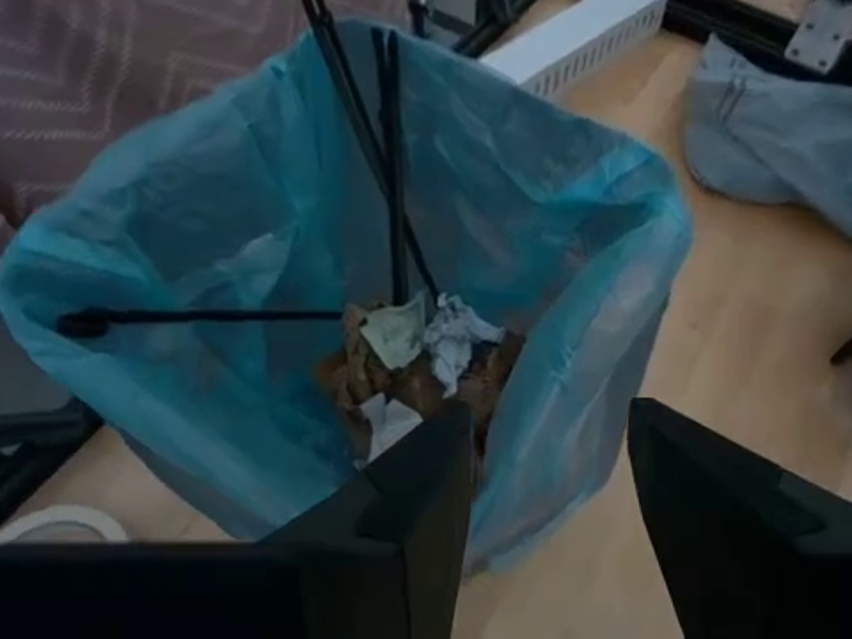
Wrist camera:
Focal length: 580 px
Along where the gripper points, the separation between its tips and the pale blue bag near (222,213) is 154 mm.
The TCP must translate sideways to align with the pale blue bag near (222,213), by 134 mm left.
